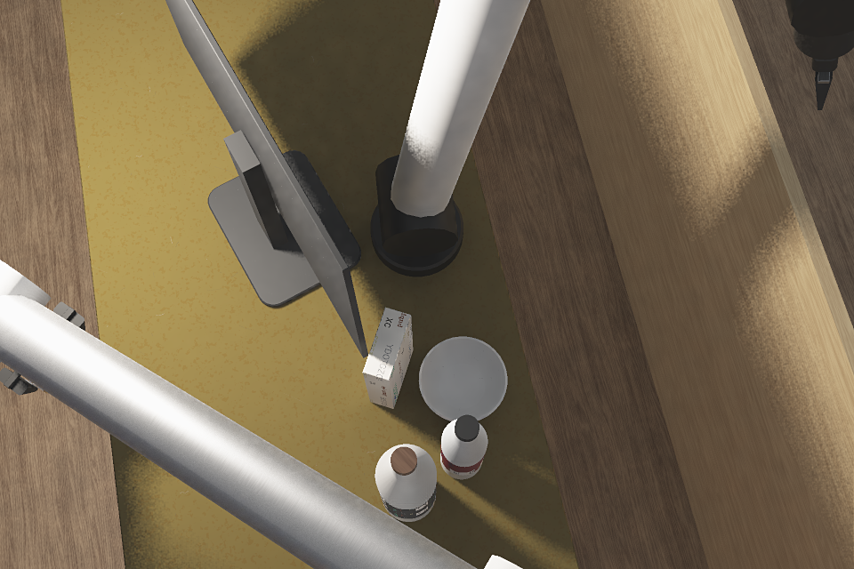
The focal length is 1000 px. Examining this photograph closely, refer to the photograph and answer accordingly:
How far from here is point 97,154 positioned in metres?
1.581

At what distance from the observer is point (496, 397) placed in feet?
4.675

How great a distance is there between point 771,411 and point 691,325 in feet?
1.026

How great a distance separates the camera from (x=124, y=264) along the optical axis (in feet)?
4.990

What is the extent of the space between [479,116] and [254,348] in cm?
54.6

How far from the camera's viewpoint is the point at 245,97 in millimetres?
1074

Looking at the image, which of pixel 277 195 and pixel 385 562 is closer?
pixel 385 562

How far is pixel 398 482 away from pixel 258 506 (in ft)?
1.171

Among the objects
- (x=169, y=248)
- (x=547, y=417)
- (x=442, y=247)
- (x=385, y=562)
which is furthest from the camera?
(x=547, y=417)

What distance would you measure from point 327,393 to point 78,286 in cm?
95.3

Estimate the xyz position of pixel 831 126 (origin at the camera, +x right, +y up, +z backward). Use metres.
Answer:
(0.924, 0.361, -2.294)

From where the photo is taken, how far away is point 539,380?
2102 millimetres

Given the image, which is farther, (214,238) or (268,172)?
(214,238)

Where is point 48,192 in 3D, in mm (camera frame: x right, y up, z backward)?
(-846, 206, -2244)

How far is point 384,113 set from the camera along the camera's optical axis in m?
1.604

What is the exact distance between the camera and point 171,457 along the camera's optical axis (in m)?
0.890

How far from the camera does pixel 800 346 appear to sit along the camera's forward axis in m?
1.348
